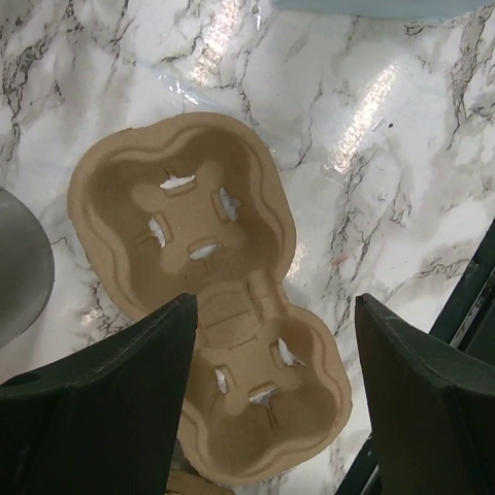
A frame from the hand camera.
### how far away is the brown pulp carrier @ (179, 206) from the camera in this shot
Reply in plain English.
The distance between the camera and the brown pulp carrier comes out to 24.6 cm.

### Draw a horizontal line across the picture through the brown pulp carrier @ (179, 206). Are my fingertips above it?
No.

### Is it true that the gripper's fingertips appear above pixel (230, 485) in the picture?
Yes.

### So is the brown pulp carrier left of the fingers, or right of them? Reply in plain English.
From the hand's current position, the brown pulp carrier is to the left.

